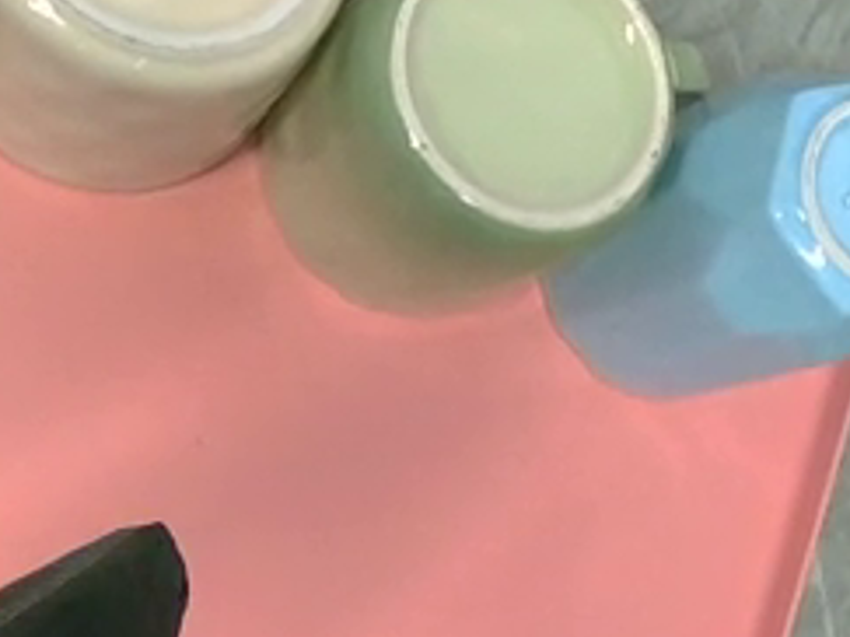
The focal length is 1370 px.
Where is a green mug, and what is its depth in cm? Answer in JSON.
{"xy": [473, 124], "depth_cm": 31.1}
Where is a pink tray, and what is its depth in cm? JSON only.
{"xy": [491, 579], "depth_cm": 39.8}
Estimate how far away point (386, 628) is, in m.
0.382
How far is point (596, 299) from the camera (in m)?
0.390
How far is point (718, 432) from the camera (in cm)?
43.8
